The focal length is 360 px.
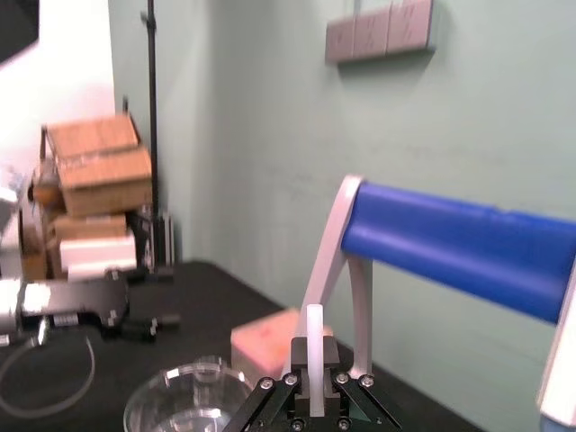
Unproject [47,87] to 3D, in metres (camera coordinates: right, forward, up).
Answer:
(-1.456, 2.092, 0.799)

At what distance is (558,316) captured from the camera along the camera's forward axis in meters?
0.23

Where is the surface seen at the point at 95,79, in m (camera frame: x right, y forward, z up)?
(-1.238, 2.222, 0.900)

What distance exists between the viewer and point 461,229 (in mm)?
278

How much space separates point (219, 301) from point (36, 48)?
2.22 meters

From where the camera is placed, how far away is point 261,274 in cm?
120.2

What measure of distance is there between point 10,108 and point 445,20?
2.37 metres

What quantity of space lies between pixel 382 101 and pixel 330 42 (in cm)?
18.5

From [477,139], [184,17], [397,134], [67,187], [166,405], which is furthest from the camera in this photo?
[67,187]

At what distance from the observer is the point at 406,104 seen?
71.9 cm

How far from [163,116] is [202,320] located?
4.542ft

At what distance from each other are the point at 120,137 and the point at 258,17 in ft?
3.13

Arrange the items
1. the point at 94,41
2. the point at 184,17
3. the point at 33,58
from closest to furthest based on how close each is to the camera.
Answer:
the point at 184,17, the point at 33,58, the point at 94,41

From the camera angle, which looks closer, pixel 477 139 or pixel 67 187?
pixel 477 139

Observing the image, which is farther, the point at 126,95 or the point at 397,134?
the point at 126,95

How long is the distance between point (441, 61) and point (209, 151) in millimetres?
949

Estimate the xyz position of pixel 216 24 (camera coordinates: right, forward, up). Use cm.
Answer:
(-26.6, 124.7, 69.9)

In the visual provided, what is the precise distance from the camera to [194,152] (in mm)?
1488

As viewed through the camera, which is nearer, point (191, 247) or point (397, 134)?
point (397, 134)

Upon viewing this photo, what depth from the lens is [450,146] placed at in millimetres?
658

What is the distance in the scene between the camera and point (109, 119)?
1637mm

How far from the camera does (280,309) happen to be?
649mm

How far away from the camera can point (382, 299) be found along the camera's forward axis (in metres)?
0.82
